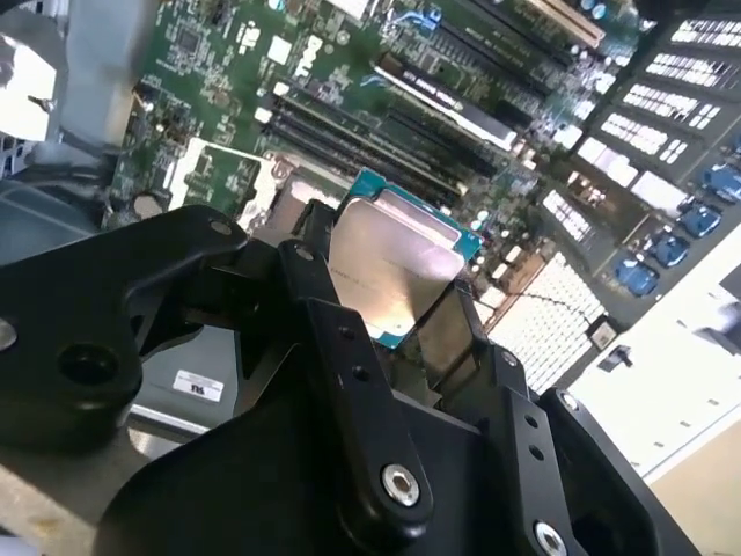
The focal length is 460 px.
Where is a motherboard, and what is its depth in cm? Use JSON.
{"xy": [435, 95], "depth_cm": 24.5}
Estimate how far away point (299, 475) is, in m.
0.066
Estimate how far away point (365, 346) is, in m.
0.086
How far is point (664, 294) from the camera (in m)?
0.233
